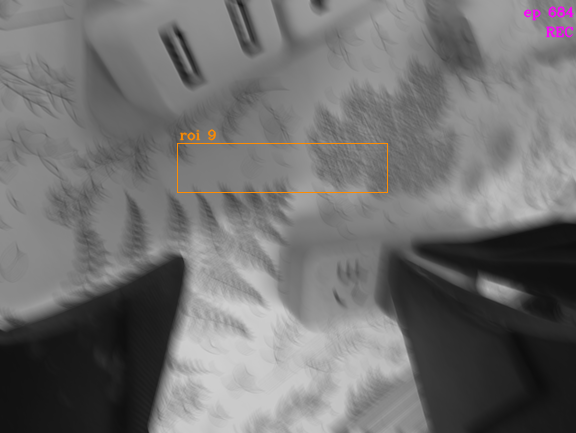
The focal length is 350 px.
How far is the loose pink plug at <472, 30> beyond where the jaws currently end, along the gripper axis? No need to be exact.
~13 cm
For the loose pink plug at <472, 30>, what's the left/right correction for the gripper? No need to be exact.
right: 11 cm
